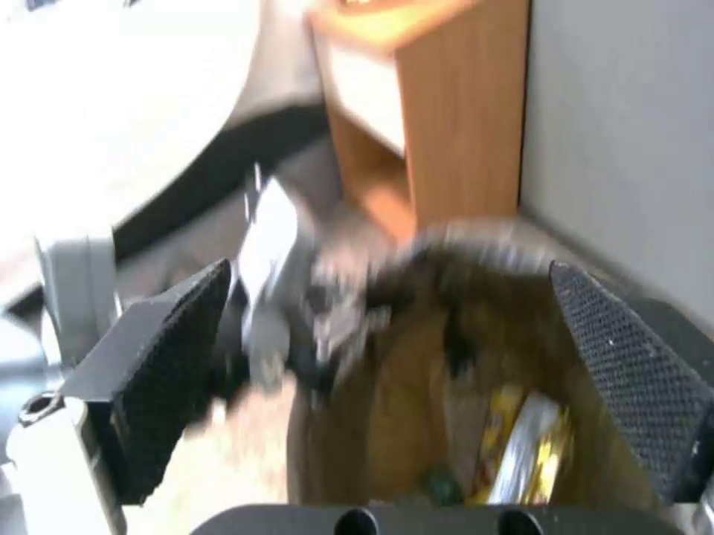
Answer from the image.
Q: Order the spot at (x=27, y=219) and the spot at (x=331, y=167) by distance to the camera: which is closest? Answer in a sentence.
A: The nearer one is the spot at (x=27, y=219).
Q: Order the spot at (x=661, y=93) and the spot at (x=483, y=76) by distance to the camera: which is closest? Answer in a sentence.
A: The nearer one is the spot at (x=661, y=93).
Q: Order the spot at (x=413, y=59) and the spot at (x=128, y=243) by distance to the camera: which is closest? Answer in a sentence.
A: The nearer one is the spot at (x=413, y=59).
